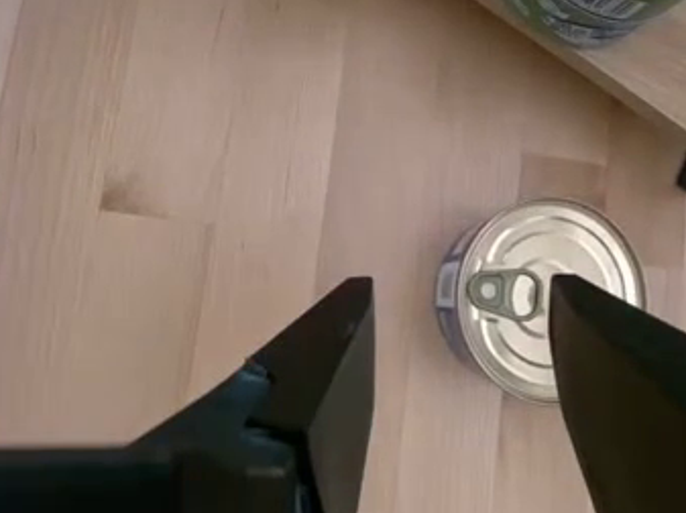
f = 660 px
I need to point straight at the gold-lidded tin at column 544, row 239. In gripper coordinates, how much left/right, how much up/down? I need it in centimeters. It's 5.3 cm right and 5.9 cm down in the gripper's frame.
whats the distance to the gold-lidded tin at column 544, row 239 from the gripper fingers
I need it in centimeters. It's 17.6 cm.
